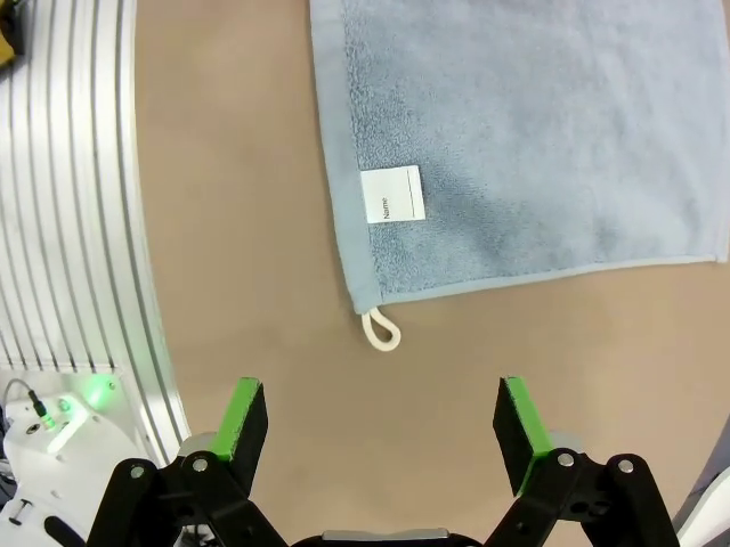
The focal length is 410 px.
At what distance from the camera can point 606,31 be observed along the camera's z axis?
0.21 meters

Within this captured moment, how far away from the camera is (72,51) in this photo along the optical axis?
0.961 feet

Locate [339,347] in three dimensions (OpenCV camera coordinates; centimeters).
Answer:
(-1.8, 4.3, 26.6)

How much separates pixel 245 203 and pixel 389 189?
8.4cm

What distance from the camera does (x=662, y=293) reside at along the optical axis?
280 mm

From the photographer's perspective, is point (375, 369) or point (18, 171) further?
point (18, 171)

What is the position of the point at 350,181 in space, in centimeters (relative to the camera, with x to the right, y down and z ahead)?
(-0.9, -5.6, 23.3)

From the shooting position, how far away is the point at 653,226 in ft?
0.85

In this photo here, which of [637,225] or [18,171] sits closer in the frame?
[637,225]

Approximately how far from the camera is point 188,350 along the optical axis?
256 mm

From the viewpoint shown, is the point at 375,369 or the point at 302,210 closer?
the point at 302,210

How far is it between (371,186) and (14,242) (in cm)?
41.3

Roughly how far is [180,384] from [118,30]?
13.07 inches

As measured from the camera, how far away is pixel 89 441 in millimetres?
371

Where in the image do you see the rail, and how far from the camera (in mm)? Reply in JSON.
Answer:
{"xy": [70, 172], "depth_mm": 332}

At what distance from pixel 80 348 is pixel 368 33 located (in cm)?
43.4

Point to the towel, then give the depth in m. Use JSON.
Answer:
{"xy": [535, 138], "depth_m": 0.234}

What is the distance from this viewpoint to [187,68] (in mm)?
203

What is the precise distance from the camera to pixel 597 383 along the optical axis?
0.30 metres
